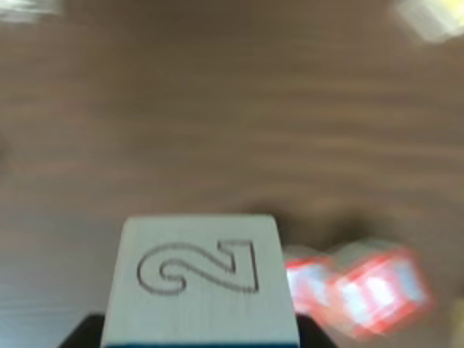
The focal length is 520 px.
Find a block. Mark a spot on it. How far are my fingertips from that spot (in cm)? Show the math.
Where the fingertips would meet: at (188, 343), depth ≈ 9.5 cm
Block: at (201, 334), depth ≈ 7.7 cm
Forward = object depth - fingertip depth = 7.7 - 9.5 = -1.8 cm
Right of the fingertips ≈ 0.2 cm
Down from the fingertips ≈ -0.8 cm
Straight-line distance = √(forward² + right² + down²) = √((-1.8)² + 0.2² + (-0.8)²) = 2.0 cm
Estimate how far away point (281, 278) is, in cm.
8.8
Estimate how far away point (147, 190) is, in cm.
23.9
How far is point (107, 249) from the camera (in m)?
0.234
